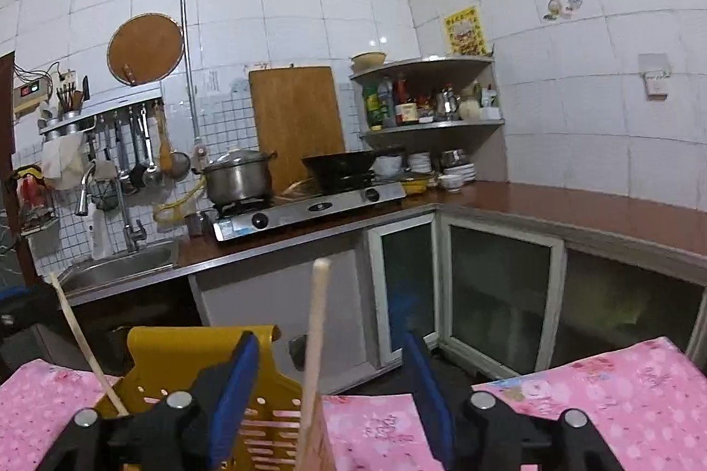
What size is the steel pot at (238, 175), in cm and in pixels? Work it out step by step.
Actual size ≈ 22.9 cm
Edge pixels: (206, 183), (269, 170)
Size in pixels = √((269 − 206)² + (183 − 170)²) = 64 px
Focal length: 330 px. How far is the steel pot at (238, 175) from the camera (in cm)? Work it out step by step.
Distance from the camera = focal length × actual size ÷ size in pixels = 330 × 22.9 ÷ 64 = 118.1 cm
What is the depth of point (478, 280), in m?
1.15
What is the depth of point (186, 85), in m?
1.27
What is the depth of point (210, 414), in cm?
7.5
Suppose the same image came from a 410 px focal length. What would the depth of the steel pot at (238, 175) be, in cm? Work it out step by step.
Distance from the camera = focal length × actual size ÷ size in pixels = 410 × 22.9 ÷ 64 = 146.7 cm
